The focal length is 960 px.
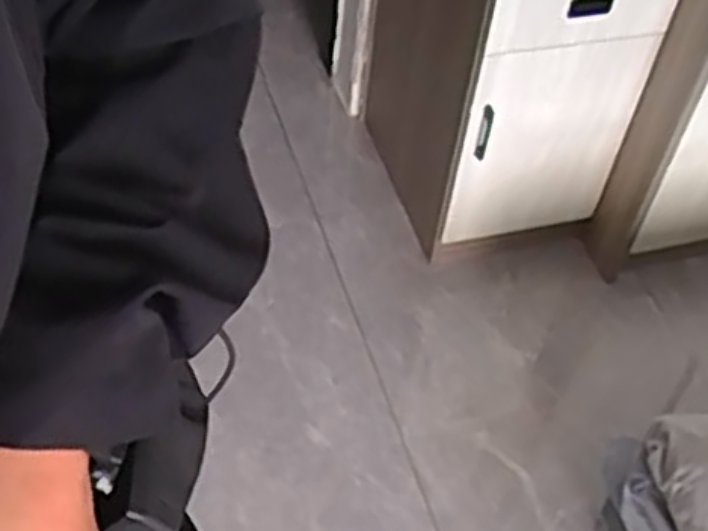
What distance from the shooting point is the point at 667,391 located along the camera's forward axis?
5.719 ft

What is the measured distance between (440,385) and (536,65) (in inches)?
23.41

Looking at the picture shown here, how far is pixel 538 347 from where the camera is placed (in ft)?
5.830

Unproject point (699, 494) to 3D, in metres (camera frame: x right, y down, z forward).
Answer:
(0.421, 0.278, 1.173)

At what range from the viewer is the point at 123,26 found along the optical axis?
370 mm

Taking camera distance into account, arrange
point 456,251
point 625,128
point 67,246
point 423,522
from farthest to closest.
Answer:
point 456,251
point 625,128
point 423,522
point 67,246

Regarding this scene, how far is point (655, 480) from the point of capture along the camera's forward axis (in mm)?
1232

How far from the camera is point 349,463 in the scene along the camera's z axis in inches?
62.86

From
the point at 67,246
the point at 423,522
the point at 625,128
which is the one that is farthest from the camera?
the point at 625,128

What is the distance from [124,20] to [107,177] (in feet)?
0.205

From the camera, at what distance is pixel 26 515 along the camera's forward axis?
0.998ft

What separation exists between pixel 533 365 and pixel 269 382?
1.573 feet

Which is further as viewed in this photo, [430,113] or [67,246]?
[430,113]

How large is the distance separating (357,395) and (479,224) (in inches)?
15.36

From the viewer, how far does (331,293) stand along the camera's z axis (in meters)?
1.833

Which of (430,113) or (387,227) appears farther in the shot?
(387,227)

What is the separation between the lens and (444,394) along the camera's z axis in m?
1.732

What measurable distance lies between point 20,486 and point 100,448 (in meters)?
0.033

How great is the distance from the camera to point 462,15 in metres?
1.503

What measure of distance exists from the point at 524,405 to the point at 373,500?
343mm

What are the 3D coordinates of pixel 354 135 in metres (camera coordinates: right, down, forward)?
(0.000, -0.288, 2.116)

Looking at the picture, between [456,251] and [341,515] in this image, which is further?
[456,251]

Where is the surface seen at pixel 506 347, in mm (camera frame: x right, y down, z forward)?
(282, 152, 1777)
